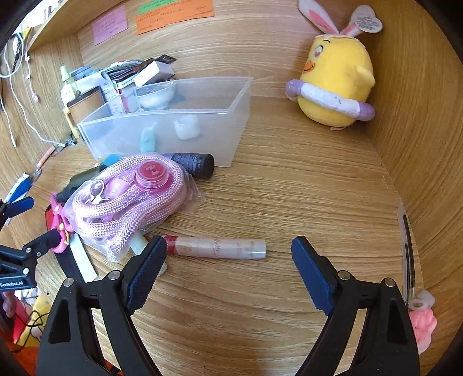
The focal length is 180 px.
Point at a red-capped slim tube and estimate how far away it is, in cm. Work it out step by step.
Location: (215, 247)
Endpoints: (214, 258), (215, 238)
Apparent size = sqrt((215 - 214)**2 + (258 - 238)**2) = 20 px
Real size ~ 1.5 cm
Distance from the camera = focal length * real size / apparent size = 180 * 1.5 / 20 = 13.5 cm
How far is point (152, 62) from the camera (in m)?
0.292
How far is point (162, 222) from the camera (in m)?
0.150
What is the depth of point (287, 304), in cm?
10.5
